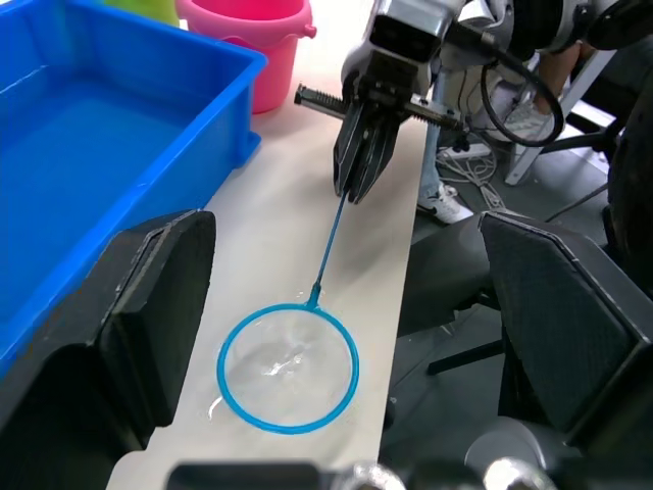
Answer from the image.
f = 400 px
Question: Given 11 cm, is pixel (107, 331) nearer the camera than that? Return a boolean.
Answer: true

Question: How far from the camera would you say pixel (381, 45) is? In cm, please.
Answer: 25.1 cm

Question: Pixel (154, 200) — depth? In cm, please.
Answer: 21.6 cm

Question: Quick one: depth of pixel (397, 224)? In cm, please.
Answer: 32.5 cm

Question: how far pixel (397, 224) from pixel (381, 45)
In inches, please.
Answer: 5.3 in

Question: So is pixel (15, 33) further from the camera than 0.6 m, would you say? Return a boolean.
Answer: false

